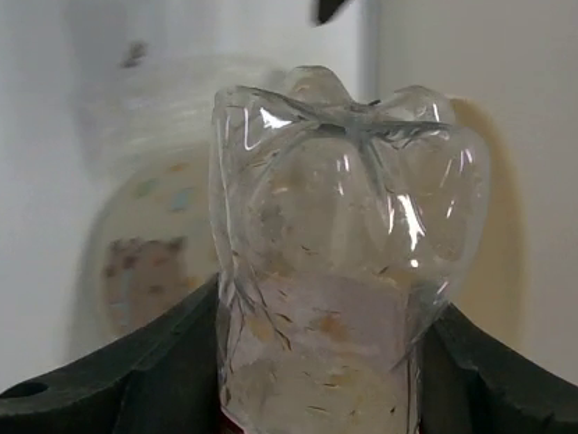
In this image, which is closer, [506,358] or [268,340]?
[506,358]

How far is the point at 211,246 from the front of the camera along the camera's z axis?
0.985 ft

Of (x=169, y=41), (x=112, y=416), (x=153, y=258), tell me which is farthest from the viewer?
(x=169, y=41)

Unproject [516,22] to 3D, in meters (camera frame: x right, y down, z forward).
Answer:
(0.252, -0.216, 0.586)

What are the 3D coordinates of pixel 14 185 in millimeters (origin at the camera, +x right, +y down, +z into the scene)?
(-175, -20, 367)

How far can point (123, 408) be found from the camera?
0.263 feet

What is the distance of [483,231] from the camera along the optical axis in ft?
1.34

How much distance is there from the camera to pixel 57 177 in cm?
38.8

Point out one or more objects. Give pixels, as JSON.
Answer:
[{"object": "red-label bottle", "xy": [348, 213]}]

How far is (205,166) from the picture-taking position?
1.162ft

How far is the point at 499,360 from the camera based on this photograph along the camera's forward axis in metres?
0.09

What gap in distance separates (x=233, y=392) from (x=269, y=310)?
0.072 feet

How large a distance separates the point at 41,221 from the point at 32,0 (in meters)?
0.15

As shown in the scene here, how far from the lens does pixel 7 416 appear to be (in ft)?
0.18

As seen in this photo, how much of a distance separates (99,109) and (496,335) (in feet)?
1.12

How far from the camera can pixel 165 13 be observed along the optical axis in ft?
1.48

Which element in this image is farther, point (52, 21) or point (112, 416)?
point (52, 21)
